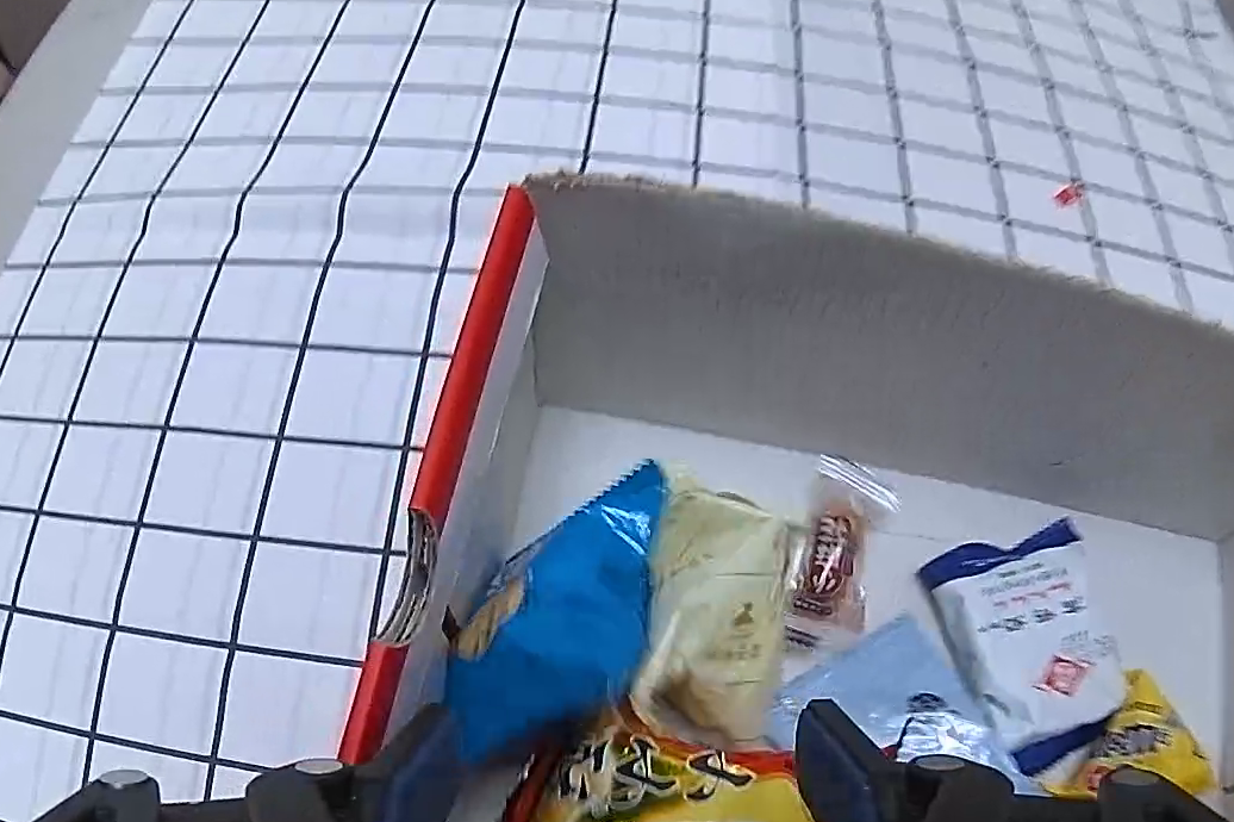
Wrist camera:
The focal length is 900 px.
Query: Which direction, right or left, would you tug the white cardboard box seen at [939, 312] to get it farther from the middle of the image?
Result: right
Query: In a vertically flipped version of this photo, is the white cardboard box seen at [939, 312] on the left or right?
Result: right
